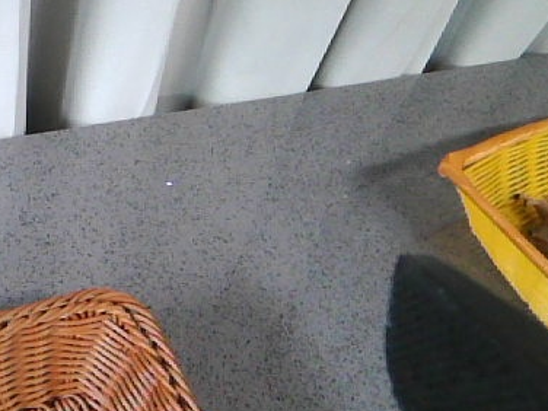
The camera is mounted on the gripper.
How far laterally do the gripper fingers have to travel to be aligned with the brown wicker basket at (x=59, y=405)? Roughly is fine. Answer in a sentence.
Measured left/right from the fingertips, the brown wicker basket sits 65 mm to the left.
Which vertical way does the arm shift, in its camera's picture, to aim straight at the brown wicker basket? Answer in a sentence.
Judging by the wrist camera, the tool tip reaches alignment with the brown wicker basket by moving down.
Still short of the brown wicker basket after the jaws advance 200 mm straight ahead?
Yes.
